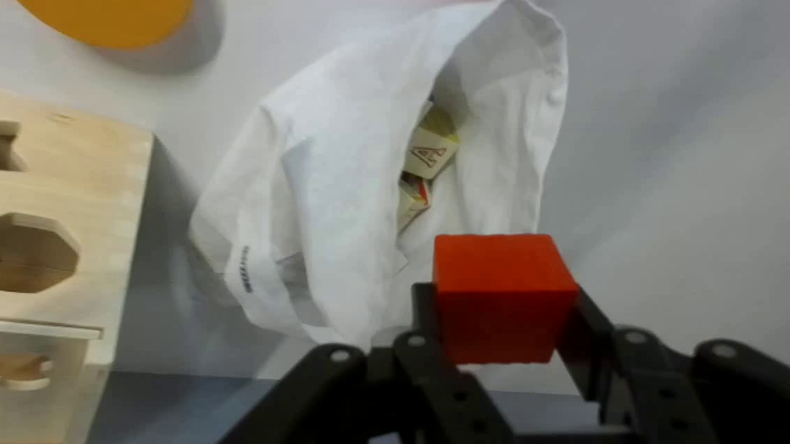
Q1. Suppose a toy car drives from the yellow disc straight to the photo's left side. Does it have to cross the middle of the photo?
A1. No.

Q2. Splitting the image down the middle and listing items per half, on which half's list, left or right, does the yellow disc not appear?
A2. Right.

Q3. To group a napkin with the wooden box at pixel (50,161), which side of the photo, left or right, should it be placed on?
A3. Left.

